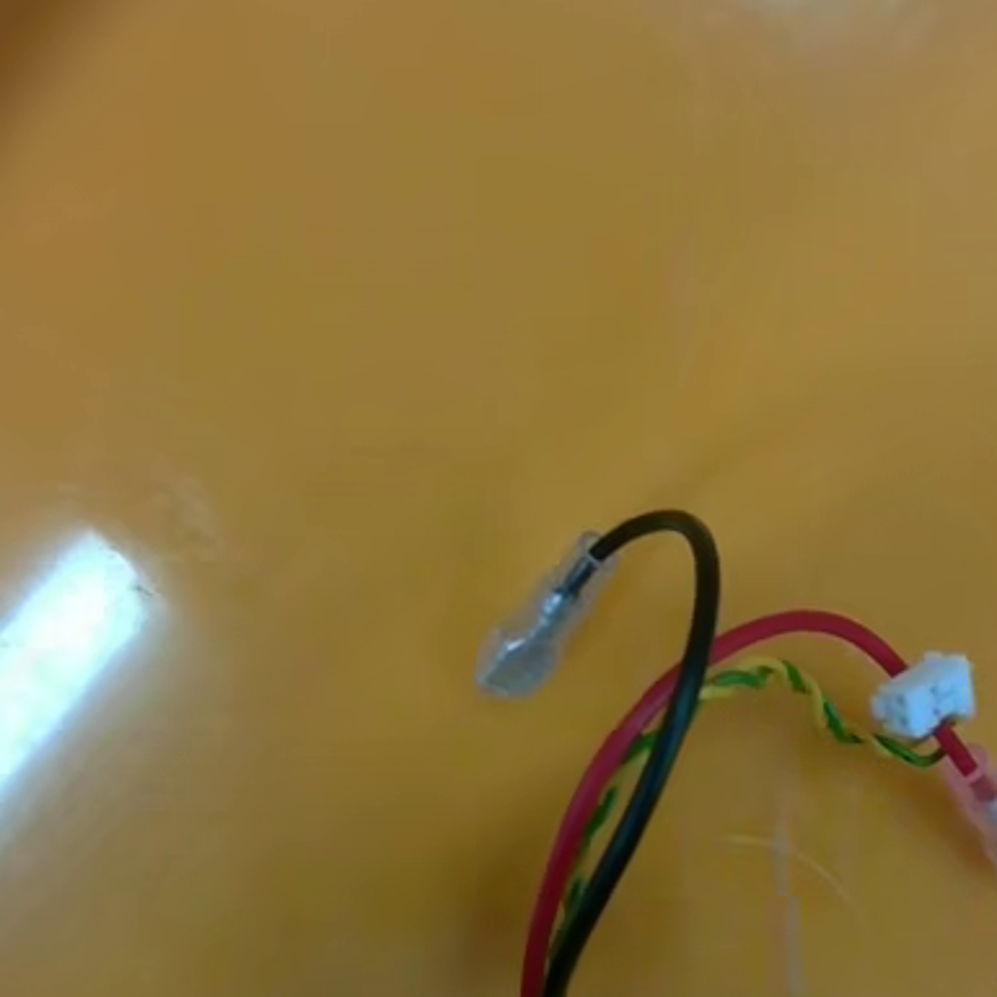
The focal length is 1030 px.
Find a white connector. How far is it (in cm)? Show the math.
Location: (936, 687)
Edges: (877, 717), (969, 676)
Apparent span = sqrt((969 - 877)^2 + (717 - 676)^2) = 101 px
True span ≈ 1.1 cm
Distance = focal length * true span / apparent span = 1030 * 1.1 / 101 = 11.2 cm
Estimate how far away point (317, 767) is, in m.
0.119
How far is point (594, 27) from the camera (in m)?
0.102
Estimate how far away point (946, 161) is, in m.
0.103
